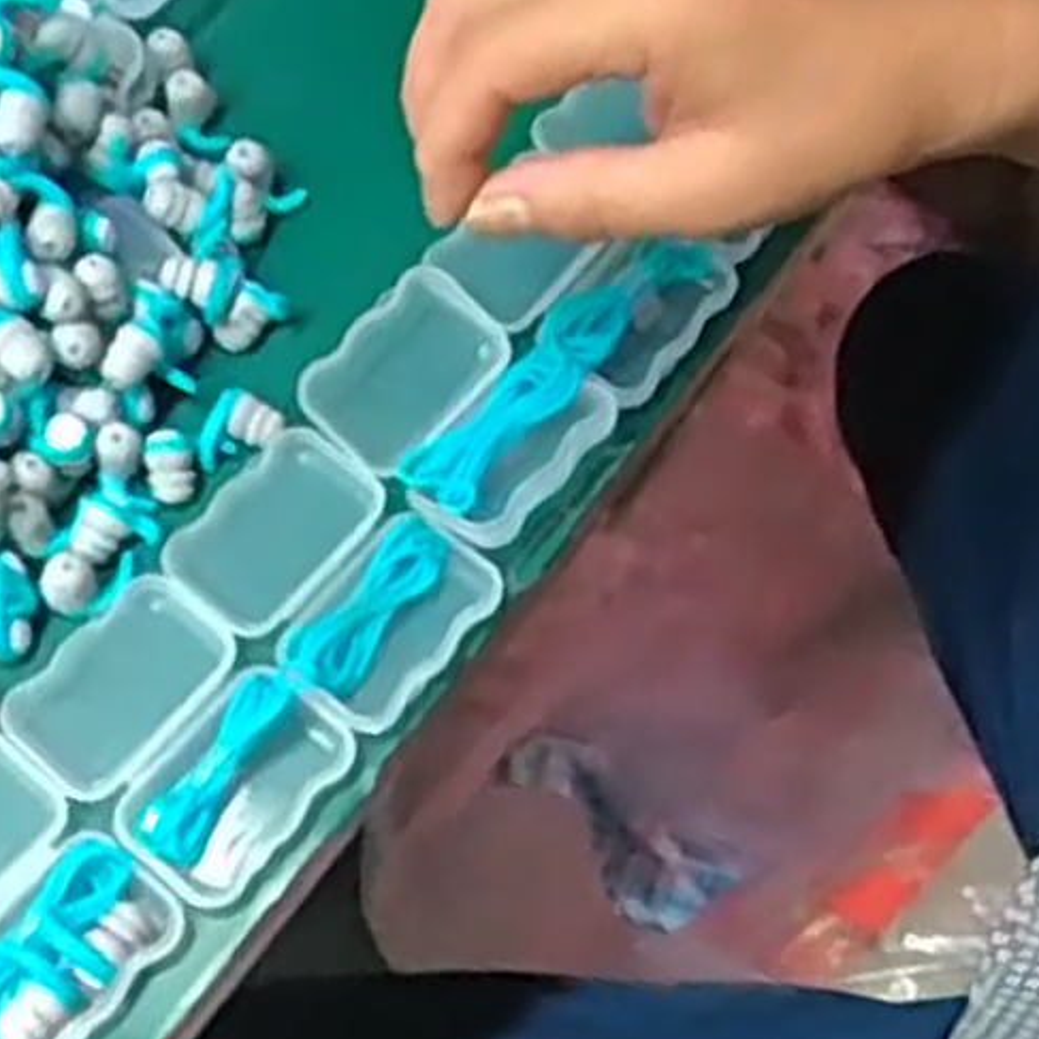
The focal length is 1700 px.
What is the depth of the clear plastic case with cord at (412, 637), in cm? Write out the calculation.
Endpoints: (221, 490), (446, 665)
Actual span ~ 7.3 cm
Span in the image = sqrt((446 - 221)**2 + (665 - 490)**2) = 285 px
Depth = focal length * actual span / span in the image = 1700 * 7.3 / 285 = 43.5 cm
